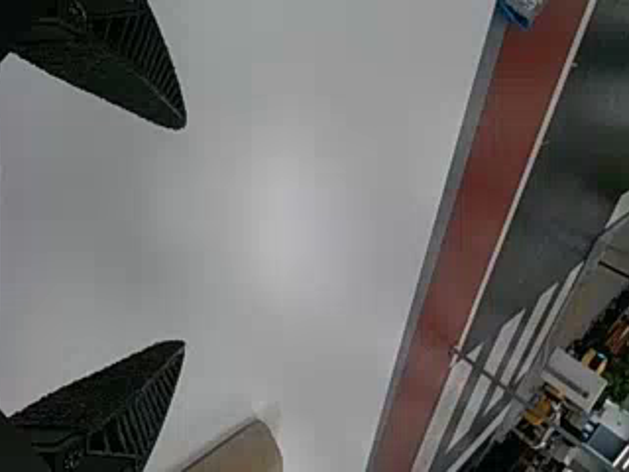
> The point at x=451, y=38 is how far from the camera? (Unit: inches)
The camera is 15.9 in from the point at x=451, y=38.
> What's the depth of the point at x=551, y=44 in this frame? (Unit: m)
The camera is 2.289 m from the point at x=551, y=44.
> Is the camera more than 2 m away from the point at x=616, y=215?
Yep.
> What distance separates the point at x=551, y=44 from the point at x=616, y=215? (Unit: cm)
It's about 465.5 cm.
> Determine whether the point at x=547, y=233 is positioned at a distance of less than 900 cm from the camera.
Yep.
